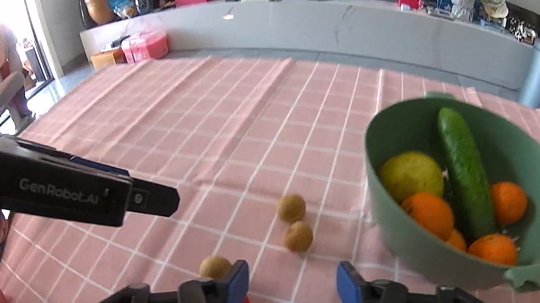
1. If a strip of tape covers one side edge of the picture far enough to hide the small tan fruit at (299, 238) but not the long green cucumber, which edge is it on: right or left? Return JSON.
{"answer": "left"}
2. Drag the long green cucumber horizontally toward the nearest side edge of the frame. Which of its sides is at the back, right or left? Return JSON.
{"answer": "left"}
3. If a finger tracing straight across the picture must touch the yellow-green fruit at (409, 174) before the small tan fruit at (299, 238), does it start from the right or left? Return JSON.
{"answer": "right"}
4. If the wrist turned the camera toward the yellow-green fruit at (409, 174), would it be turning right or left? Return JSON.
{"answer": "right"}
